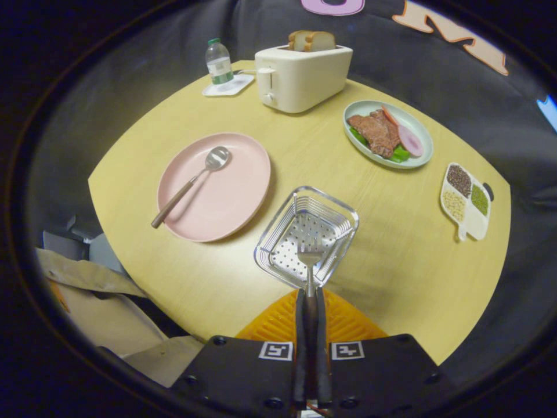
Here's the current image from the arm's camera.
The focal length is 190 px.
What's the range from the camera to pixel 395,300?
A) 22.6 centimeters B) 16.0 centimeters
A) 22.6 centimeters
Depth of pixel 425,98 from the viewer?
A) 23.2 centimeters B) 34.8 centimeters
B) 34.8 centimeters
How much extra distance from the camera does pixel 386,107 have compared with pixel 255,339?
A) 40.2 centimeters B) 16.2 centimeters C) 10.3 centimeters D) 25.6 centimeters
D) 25.6 centimeters
Pixel 278,182 or pixel 344,291: which one is nearer the camera?
A) pixel 344,291 B) pixel 278,182
A) pixel 344,291
What's the distance from my viewpoint to pixel 386,288?
A) 8.4 centimeters B) 5.0 centimeters C) 23.6 centimeters D) 14.1 centimeters
C) 23.6 centimeters
How much distance lies between pixel 255,339 and pixel 386,288, point to point?
A) 51.2 centimeters B) 6.0 centimeters C) 12.3 centimeters D) 25.1 centimeters
D) 25.1 centimeters
Find the distance between pixel 344,291 and pixel 425,98.
A) 19.0 centimeters B) 10.4 centimeters C) 35.0 centimeters D) 64.3 centimeters
D) 64.3 centimeters
